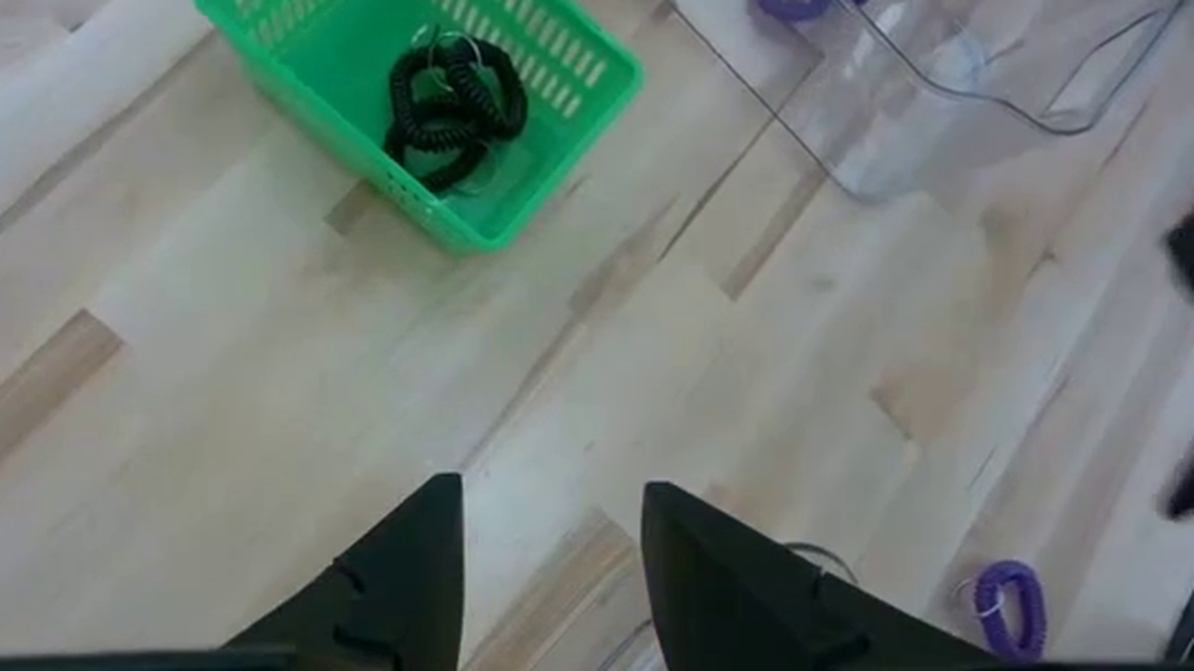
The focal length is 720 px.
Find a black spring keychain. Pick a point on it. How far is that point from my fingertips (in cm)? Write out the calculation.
Where the fingertips would meet: pixel (564, 510), depth ~ 11.0 cm
Black spring keychain: pixel (455, 120), depth ~ 34.3 cm
Forward = object depth - fingertip depth = 34.3 - 11.0 = 23.3 cm
Right of the fingertips ~ -3.0 cm
Down from the fingertips ~ -14.6 cm
Straight-line distance = sqrt(forward**2 + right**2 + down**2) = sqrt(23.3**2 + (-3.0)**2 + (-14.6)**2) = 27.7 cm
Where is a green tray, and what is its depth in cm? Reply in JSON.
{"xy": [322, 34], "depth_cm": 34.8}
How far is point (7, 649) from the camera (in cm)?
28.6
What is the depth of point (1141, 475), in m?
0.42
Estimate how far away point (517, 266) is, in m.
0.37
